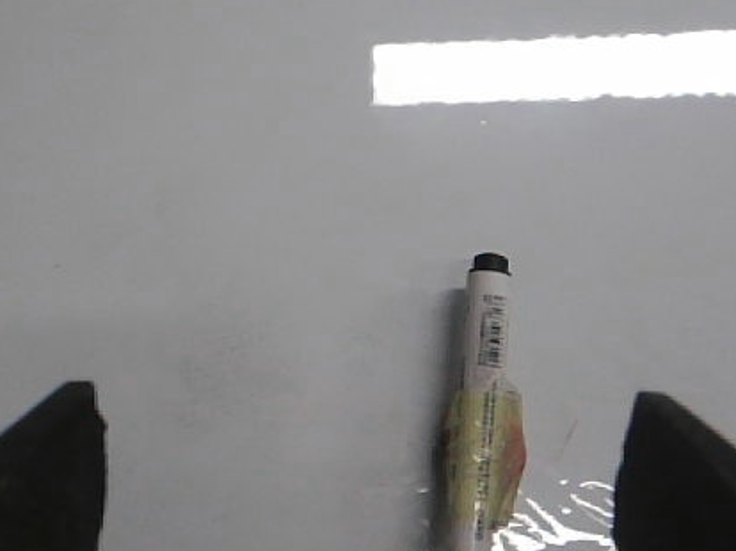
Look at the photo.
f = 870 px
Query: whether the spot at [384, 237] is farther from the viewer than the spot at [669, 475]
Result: Yes
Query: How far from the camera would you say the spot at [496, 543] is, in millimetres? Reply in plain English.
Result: Approximately 324 millimeters.
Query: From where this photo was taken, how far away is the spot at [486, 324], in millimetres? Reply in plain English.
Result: 307 millimeters or so.
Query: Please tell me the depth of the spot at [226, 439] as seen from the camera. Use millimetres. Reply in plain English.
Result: Maybe 323 millimeters.
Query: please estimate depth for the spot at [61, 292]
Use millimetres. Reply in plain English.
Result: Roughly 326 millimeters from the viewpoint.
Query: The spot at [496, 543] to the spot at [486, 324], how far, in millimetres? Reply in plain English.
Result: About 80 millimeters apart.
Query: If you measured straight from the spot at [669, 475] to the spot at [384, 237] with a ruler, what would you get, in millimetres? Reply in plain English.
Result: Just about 242 millimeters.
